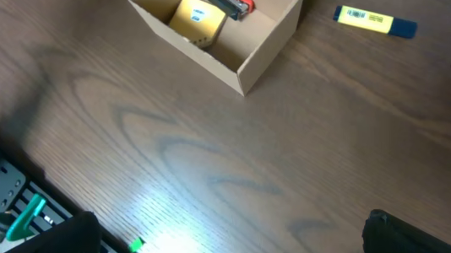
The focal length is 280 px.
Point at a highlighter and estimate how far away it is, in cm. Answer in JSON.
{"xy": [357, 17], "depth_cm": 40.9}
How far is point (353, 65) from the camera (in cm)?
41.3
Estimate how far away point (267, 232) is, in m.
0.396
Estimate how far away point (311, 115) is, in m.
0.411
